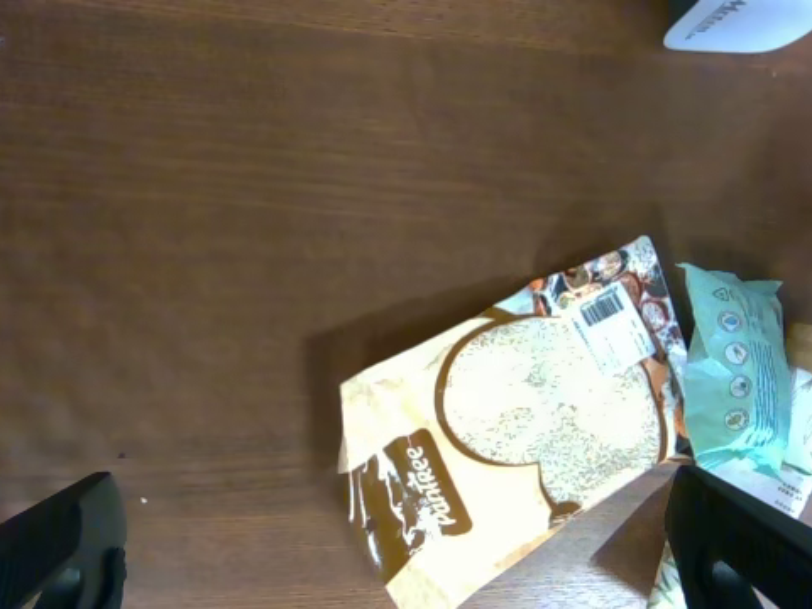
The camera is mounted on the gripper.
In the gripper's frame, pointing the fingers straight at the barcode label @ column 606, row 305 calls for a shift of 12.5 cm right and 7.4 cm down.
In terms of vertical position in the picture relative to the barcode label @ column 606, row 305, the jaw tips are further down.
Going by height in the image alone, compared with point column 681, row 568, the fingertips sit higher.
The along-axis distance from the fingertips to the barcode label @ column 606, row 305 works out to 22.8 cm.
